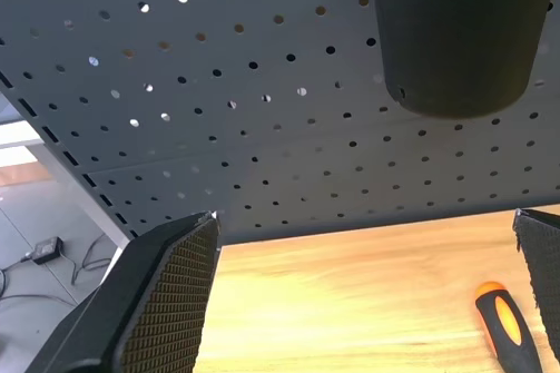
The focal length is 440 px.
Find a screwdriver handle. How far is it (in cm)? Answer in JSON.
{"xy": [518, 356], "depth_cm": 25.5}
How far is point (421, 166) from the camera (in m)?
0.338
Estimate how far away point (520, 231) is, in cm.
10.5
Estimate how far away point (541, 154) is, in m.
0.320
